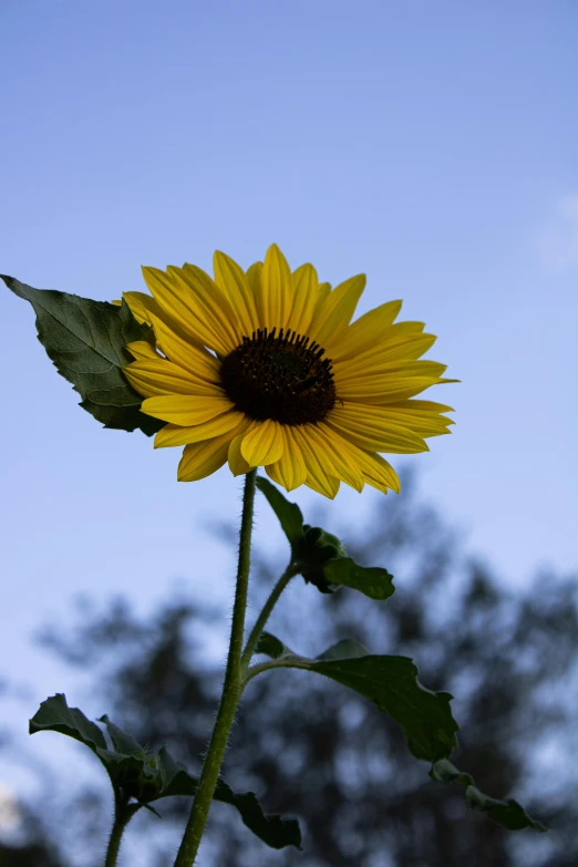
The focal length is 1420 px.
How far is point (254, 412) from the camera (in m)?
0.436
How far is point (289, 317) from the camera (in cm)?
48.2
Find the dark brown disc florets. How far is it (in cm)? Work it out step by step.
Location: (279, 378)
Opposite edges: (222, 362), (334, 393)
Size in pixels = √((334 − 222)² + (393 − 362)²) = 116 px
True size ≈ 3.7 cm
Distance = focal length × true size ÷ size in pixels = 1420 × 3.7 ÷ 116 = 45.3 cm
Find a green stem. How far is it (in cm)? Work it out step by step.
Location: (266, 613)
Opposite edges: (241, 666), (292, 561)
Size in pixels = √((292 − 241)² + (666 − 561)²) = 117 px
True size ≈ 3.5 cm
Distance = focal length × true size ÷ size in pixels = 1420 × 3.5 ÷ 117 = 42.5 cm
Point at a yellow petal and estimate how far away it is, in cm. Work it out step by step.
Location: (384, 389)
Opposite edges: (338, 393), (443, 381)
Size in pixels = √((443 − 338)² + (393 − 381)²) = 106 px
True size ≈ 3.4 cm
Distance = focal length × true size ÷ size in pixels = 1420 × 3.4 ÷ 106 = 45.5 cm
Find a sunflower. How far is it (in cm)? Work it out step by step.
Location: (280, 374)
Opposite edges: (134, 315), (446, 424)
Size in pixels = √((446 − 134)² + (424 − 315)²) = 330 px
True size ≈ 10.4 cm
Distance = focal length × true size ÷ size in pixels = 1420 × 10.4 ÷ 330 = 44.8 cm
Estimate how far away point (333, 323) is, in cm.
48.6
